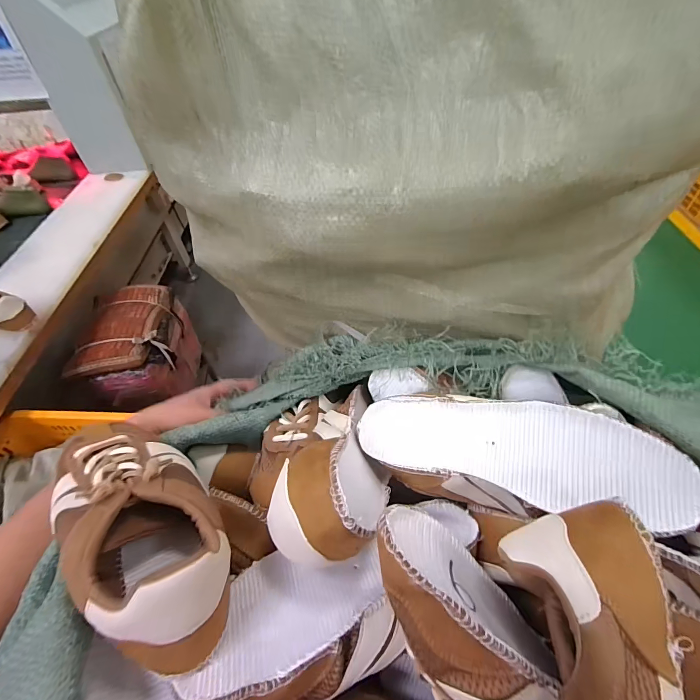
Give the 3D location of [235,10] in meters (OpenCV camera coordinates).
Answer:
(-0.082, -0.242, 0.266)

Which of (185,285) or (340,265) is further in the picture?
(185,285)

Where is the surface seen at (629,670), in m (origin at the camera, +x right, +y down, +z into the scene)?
(0.125, 0.143, 0.161)

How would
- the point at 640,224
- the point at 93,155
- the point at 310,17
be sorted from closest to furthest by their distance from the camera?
the point at 310,17 < the point at 640,224 < the point at 93,155

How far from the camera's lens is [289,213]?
0.30 meters

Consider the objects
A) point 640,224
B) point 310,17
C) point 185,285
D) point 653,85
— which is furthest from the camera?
point 185,285

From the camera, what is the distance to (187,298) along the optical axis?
88.90 inches

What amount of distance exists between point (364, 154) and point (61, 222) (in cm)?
139.7

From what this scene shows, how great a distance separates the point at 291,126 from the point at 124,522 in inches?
12.63

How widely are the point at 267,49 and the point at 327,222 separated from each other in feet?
0.43

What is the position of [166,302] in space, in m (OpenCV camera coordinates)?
(-0.609, -0.155, 1.213)

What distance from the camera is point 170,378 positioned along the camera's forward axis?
3.750 ft

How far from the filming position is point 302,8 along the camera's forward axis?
10.40 inches

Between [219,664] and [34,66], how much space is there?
1809 millimetres

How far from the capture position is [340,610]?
9.68 inches

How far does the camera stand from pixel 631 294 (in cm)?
57.7

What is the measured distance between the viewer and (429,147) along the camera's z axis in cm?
26.8

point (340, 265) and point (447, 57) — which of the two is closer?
point (447, 57)

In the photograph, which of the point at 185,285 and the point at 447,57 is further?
the point at 185,285

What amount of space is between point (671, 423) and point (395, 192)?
25.9cm

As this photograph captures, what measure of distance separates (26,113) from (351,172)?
69.73 inches

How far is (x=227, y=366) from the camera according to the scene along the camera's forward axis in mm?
1772

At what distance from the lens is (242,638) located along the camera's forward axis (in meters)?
0.23
